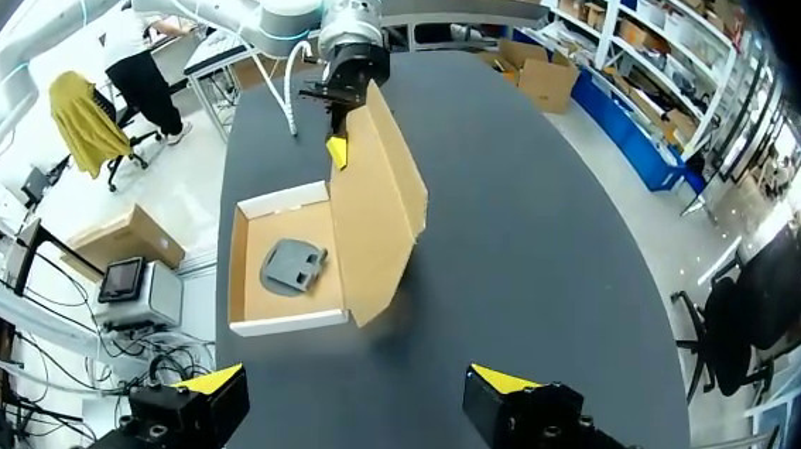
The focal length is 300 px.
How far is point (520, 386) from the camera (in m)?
0.083
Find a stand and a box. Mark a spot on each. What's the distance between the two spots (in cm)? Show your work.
Stand: at (293, 264), depth ≈ 38.3 cm
Box: at (287, 321), depth ≈ 33.3 cm
Difference across the image ≈ 6.6 cm
Depth difference = 38.3 - 33.3 = 5.0 cm
Straight-line distance = √(difference across the image² + depth difference²) = √(6.6² + 5.0²) = 8.3 cm
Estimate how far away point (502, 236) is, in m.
0.389
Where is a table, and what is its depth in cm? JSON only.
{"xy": [540, 212], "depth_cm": 40.0}
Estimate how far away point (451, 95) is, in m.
0.563
